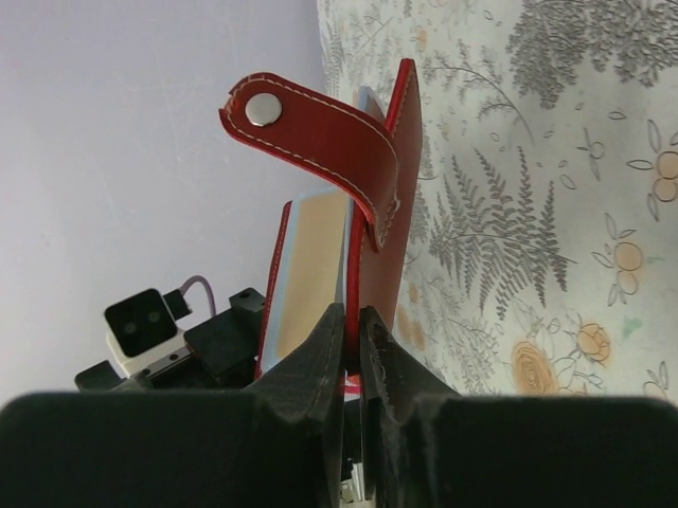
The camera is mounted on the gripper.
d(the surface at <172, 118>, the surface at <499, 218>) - 52.9 centimetres.
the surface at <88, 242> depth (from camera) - 65.6 centimetres.
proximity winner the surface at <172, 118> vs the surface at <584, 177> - The surface at <584, 177>.
